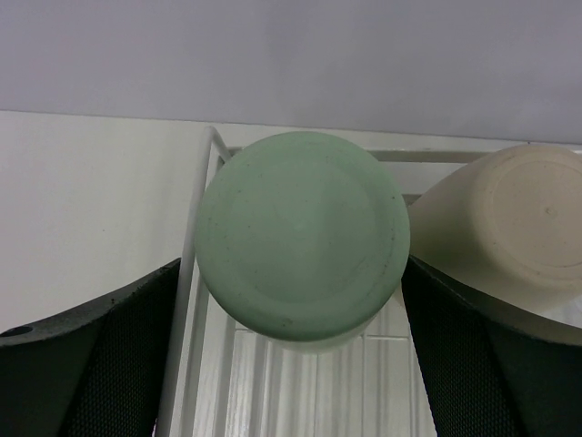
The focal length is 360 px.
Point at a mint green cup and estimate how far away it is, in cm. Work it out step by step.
Pixel: (302, 234)
Opposite edges: (217, 173), (387, 300)
Size in the image = √((387 - 217)² + (300 - 173)²) = 212 px
Physical size ≈ 5.9 cm
Depth = focal length · physical size / size in the image = 360 · 5.9 / 212 = 10.0 cm
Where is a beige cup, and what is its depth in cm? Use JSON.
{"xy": [497, 225], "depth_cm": 11.9}
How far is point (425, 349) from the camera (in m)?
0.12
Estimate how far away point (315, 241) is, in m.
0.10
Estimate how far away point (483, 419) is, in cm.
8.1
